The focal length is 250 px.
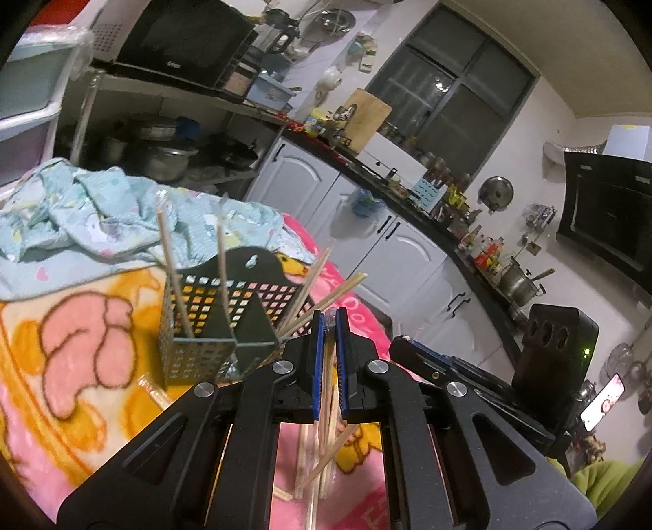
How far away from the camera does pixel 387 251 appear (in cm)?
147.8

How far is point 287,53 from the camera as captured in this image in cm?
102.1

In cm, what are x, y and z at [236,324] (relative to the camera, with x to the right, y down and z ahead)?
(-11.3, 8.2, 29.8)

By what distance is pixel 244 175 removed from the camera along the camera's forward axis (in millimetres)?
1275

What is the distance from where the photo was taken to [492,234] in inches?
69.26

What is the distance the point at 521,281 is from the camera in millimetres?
967

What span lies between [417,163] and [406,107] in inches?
20.28

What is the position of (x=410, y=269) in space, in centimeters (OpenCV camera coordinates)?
(52.0, 6.1, 149.1)

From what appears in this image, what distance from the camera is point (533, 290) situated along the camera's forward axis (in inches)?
36.44

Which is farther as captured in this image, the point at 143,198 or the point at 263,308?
the point at 143,198

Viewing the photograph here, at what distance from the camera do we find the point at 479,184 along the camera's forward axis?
5.488 ft

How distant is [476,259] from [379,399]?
179.9 centimetres

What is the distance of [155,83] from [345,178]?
3.632 feet

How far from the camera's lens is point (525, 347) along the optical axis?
164 millimetres

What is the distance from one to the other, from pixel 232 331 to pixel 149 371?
0.127m

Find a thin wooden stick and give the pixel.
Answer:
(328, 354)

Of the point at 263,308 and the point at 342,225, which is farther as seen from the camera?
the point at 342,225

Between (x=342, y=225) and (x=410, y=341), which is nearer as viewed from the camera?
(x=410, y=341)
